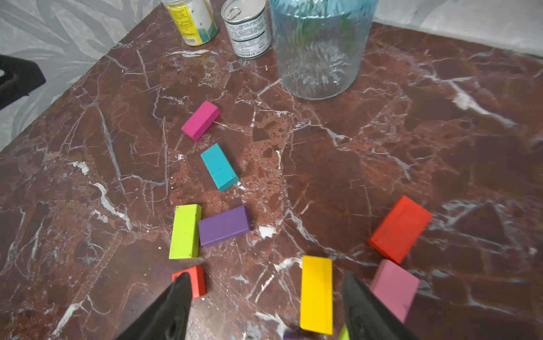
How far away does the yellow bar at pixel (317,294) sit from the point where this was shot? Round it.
7 in
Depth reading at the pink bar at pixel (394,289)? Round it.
7 in
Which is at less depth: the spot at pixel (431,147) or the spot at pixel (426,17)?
The spot at pixel (431,147)
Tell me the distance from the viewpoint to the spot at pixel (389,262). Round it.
7 in
